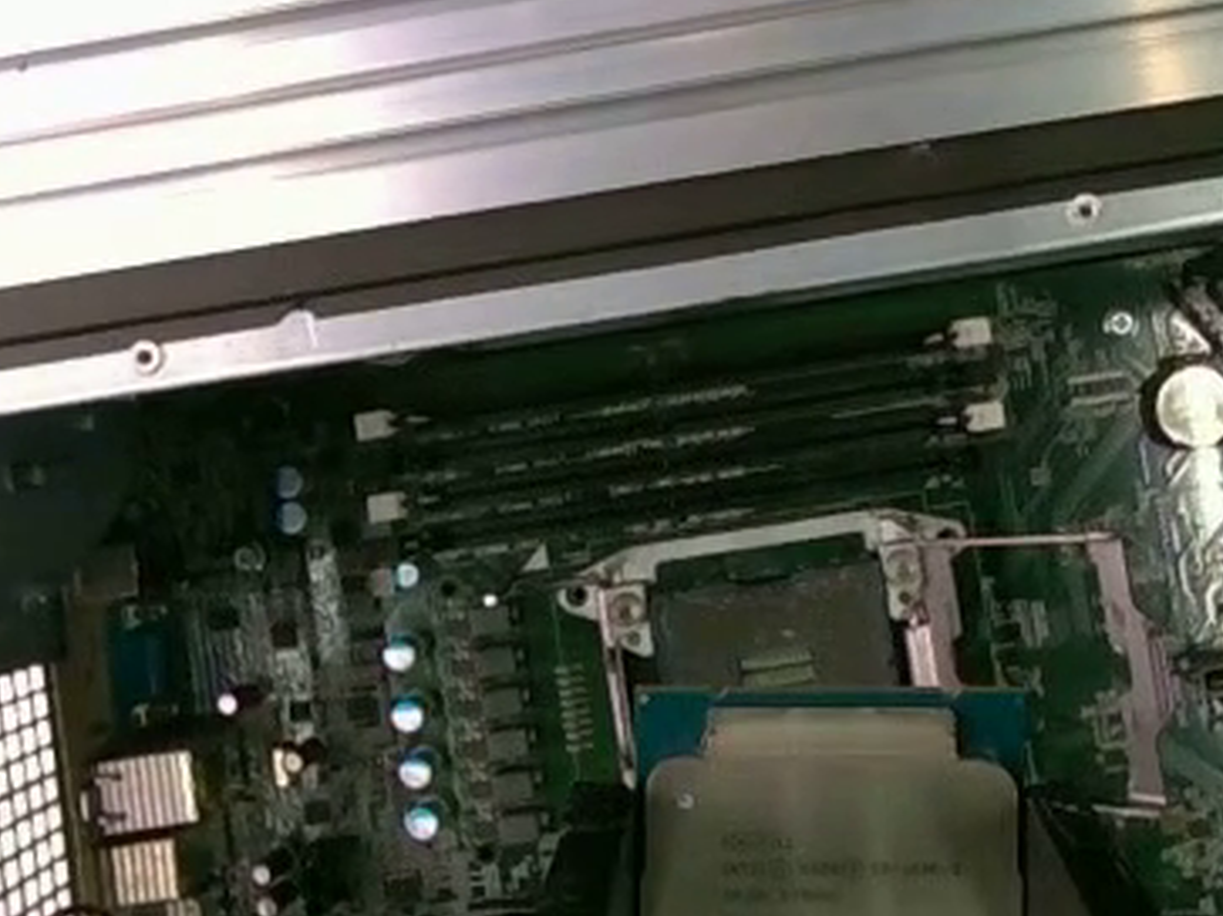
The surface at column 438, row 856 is 0.02 metres above the tabletop.
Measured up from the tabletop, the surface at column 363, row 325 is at 0.17 metres.
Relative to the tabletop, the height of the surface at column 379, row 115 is 0.00 metres.
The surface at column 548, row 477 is 0.02 metres above the tabletop.
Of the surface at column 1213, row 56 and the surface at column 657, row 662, the surface at column 1213, row 56 is lower.
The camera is 0.36 metres above the tabletop.
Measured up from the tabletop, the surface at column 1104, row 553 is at 0.02 metres.
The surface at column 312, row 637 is 0.02 metres above the tabletop.
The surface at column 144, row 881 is 0.05 metres above the tabletop.
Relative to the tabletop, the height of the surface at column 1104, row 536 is 0.02 metres.
